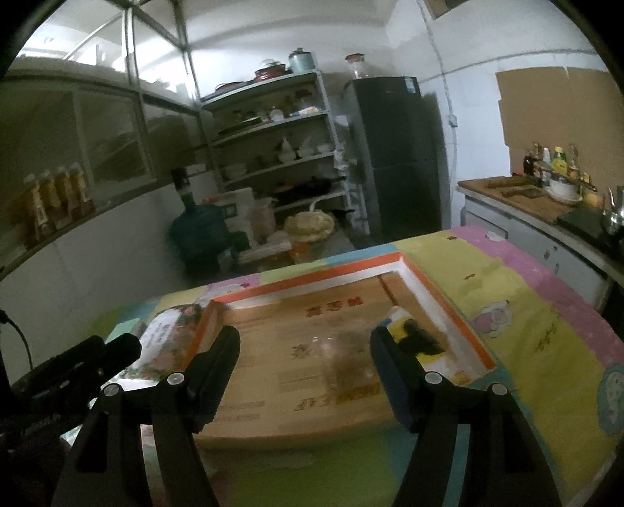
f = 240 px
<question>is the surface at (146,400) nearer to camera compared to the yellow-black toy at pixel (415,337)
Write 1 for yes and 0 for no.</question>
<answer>1</answer>
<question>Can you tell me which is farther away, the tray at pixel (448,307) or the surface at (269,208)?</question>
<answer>surface at (269,208)</answer>
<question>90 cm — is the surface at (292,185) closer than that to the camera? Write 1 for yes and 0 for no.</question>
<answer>0</answer>
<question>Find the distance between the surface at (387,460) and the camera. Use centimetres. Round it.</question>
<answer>13</answer>
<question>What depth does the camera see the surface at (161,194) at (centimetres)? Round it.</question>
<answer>95</answer>
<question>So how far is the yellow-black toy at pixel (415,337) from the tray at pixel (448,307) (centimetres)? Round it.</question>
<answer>6</answer>
